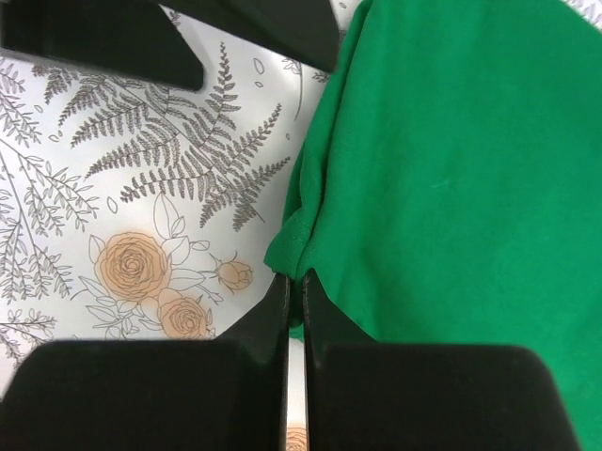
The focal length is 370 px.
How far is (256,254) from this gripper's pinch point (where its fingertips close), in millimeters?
61

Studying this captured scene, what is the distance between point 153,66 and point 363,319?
6.41 inches

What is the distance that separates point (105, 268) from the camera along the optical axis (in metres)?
0.204

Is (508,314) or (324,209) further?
(508,314)

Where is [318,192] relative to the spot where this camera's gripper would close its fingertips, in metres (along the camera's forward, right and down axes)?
(0.017, 0.009, -0.036)

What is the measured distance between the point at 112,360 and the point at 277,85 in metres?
0.184

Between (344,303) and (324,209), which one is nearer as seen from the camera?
(324,209)

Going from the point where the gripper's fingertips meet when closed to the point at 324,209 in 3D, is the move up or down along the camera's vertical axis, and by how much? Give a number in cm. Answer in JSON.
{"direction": "up", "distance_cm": 2.8}

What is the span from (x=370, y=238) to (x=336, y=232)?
2.5cm

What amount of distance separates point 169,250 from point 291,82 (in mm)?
112

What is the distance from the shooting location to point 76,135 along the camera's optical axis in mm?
196

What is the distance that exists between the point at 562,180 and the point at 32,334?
0.305m

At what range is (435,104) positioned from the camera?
18.4cm

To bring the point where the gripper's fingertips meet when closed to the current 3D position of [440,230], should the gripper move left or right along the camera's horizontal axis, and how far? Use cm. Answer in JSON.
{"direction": "right", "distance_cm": 7.3}

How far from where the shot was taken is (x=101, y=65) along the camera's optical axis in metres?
0.152

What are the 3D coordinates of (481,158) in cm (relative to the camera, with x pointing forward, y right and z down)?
(18.8, 9.2, -3.6)

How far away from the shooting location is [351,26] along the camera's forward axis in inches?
7.34

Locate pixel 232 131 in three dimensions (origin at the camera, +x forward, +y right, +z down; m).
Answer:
(0.197, -0.037, -0.053)

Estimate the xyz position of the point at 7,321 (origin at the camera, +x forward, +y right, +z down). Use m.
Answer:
(0.207, -0.167, 0.052)

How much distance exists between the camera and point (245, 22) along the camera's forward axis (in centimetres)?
8.2

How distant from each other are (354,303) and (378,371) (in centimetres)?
17.0

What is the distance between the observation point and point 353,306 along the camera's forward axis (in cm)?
19.9

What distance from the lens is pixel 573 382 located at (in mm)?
204

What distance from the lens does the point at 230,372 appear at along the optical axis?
3.6cm
